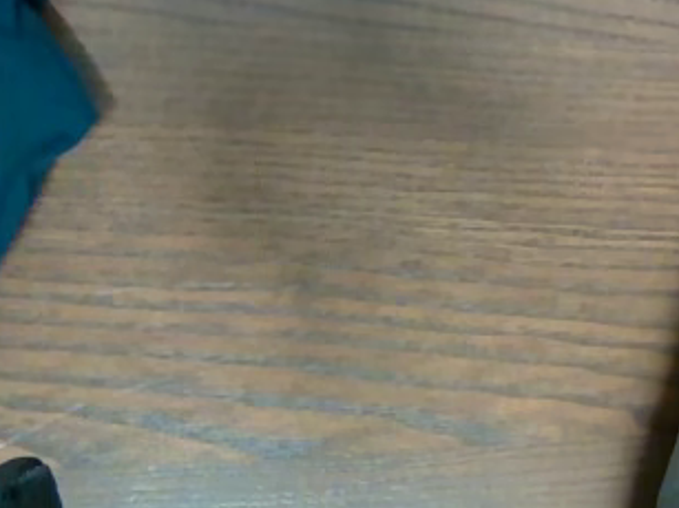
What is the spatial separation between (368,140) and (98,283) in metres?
0.131

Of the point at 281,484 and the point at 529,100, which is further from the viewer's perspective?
the point at 529,100

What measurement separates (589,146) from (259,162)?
15.5 cm

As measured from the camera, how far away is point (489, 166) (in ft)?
1.079

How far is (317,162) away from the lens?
0.323m

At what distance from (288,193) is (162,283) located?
0.066 meters

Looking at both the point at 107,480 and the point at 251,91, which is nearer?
the point at 107,480

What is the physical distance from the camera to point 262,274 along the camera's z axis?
0.312 meters

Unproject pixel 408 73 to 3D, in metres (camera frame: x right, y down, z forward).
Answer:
(0.033, -0.084, 0.334)

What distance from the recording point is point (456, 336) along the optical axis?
0.314 meters

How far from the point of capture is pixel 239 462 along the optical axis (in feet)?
0.978

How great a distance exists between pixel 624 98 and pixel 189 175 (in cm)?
21.0

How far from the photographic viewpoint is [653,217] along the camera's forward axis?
33.0cm

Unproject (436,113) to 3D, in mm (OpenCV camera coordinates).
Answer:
(46, -65, 331)

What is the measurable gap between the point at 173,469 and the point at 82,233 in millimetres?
105

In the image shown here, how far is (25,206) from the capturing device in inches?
11.73

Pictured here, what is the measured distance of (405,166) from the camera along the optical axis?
0.326m

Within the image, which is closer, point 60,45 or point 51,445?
point 51,445

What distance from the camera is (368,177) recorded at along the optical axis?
324 millimetres

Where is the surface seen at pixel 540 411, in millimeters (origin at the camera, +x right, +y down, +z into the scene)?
(89, 69, 310)

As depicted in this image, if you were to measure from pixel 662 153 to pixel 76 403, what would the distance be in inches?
11.26
